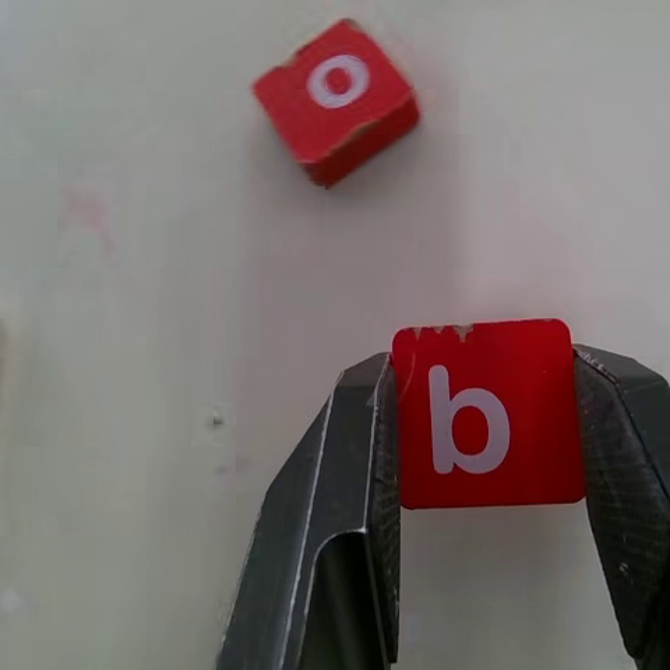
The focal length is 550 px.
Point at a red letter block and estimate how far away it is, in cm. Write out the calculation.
Location: (338, 101)
Edge pixels: (285, 139), (391, 64)
Apparent size = √((391 - 285)² + (139 - 64)²) = 130 px
True size ≈ 2.9 cm
Depth = focal length × true size / apparent size = 550 × 2.9 / 130 = 12.3 cm
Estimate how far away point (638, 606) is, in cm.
6.6
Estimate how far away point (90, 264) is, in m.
0.137
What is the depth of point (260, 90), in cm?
12.7
